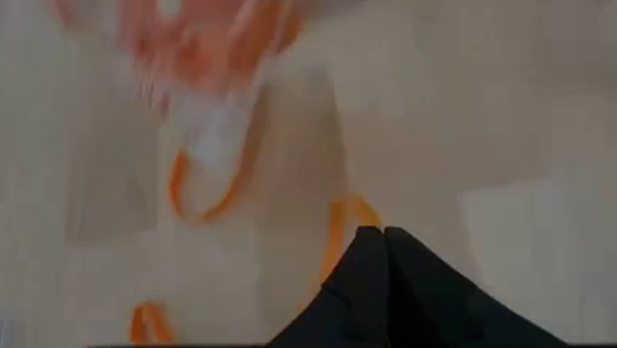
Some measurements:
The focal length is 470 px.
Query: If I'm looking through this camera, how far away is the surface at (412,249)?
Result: 91 mm
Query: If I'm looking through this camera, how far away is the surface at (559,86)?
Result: 204 mm
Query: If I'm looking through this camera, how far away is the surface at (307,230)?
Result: 200 mm
